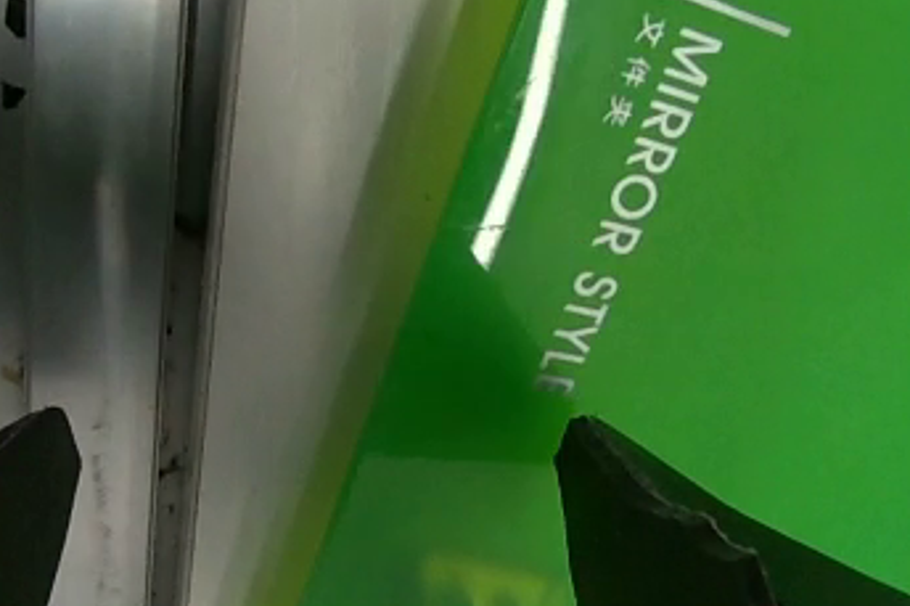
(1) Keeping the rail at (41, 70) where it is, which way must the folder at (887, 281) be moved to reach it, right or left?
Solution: left
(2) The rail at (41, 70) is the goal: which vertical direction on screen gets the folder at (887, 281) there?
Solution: up
